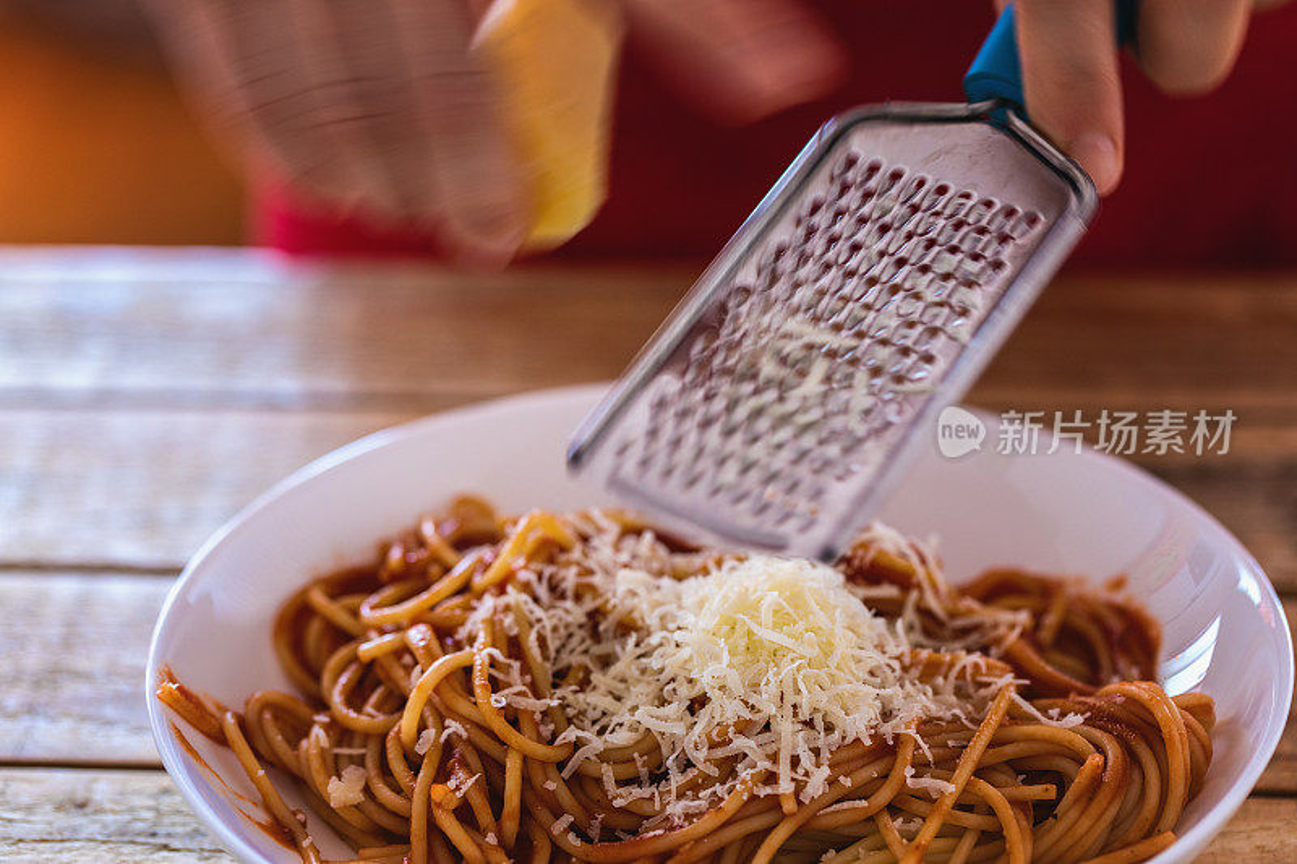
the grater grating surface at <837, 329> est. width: 53 mm
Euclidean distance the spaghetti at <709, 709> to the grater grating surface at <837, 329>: 77 mm
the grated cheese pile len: 103 mm
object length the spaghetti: 208 mm
